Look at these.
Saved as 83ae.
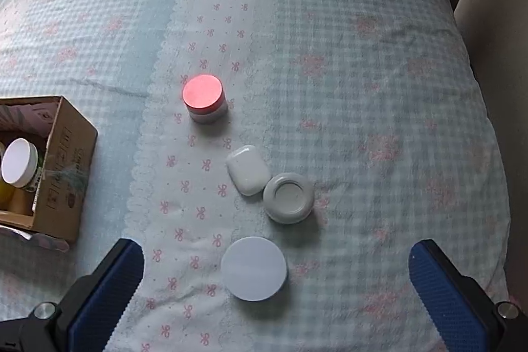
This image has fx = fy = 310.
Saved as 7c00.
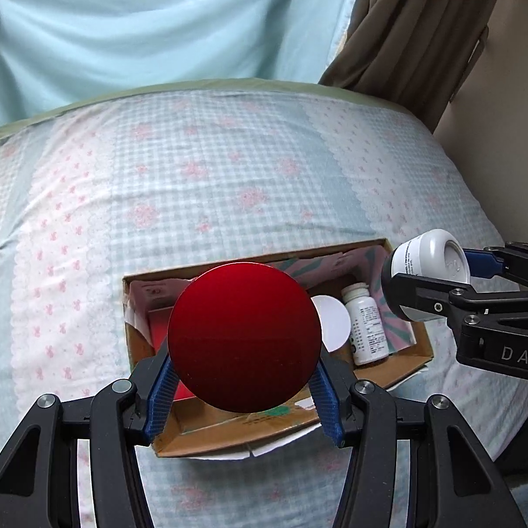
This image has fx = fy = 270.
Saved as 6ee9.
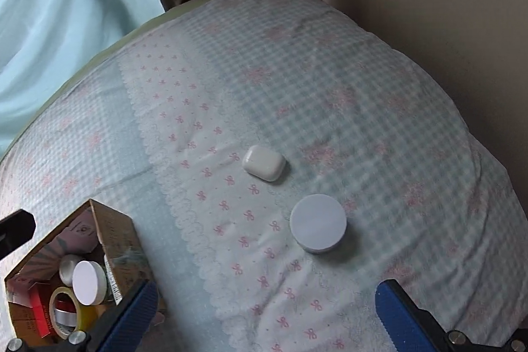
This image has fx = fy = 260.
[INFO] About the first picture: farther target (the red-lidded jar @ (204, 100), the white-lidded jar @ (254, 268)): the red-lidded jar
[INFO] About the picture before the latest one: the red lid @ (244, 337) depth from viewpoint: 87 mm
